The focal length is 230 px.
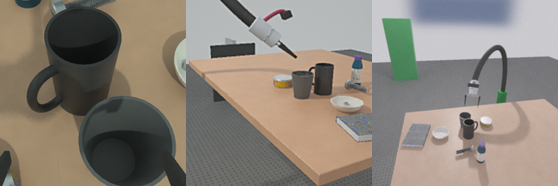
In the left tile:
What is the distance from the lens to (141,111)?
213 millimetres

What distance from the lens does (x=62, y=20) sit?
8.82 inches

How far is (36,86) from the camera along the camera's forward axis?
20.4 centimetres

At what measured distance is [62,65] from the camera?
7.70 inches

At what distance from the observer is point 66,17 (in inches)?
8.86

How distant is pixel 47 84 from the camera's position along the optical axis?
305mm

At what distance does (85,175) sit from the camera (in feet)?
0.835

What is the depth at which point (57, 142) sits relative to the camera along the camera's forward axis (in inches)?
10.63

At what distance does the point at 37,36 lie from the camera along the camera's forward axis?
341 millimetres
